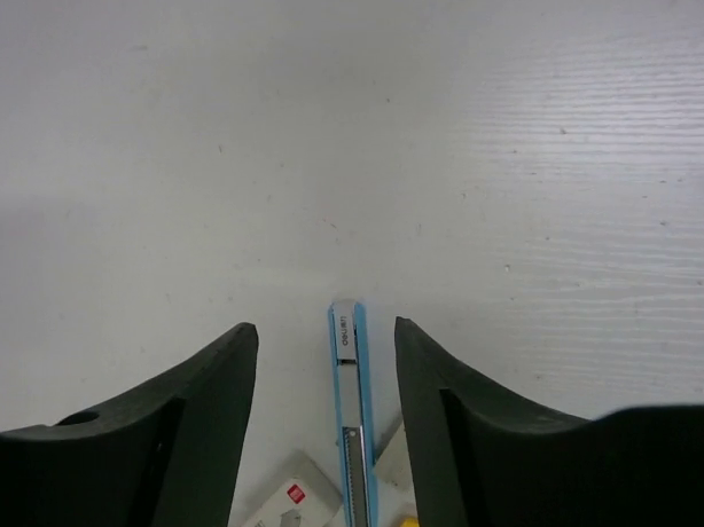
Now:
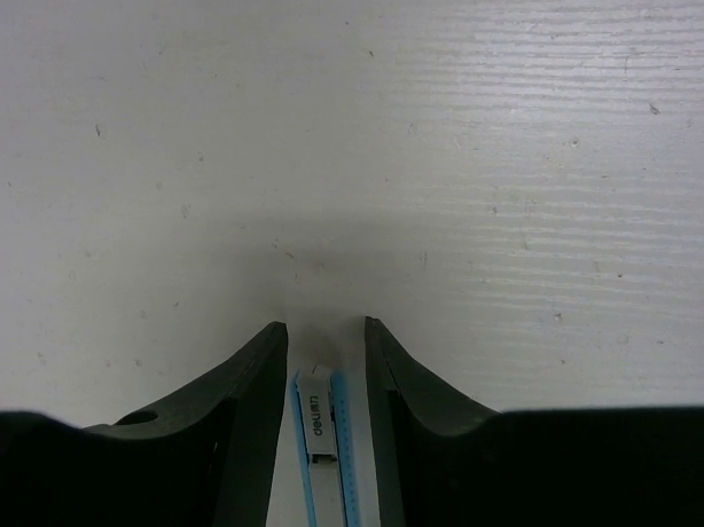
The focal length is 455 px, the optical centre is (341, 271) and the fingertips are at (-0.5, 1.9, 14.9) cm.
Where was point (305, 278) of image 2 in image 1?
[342, 242]
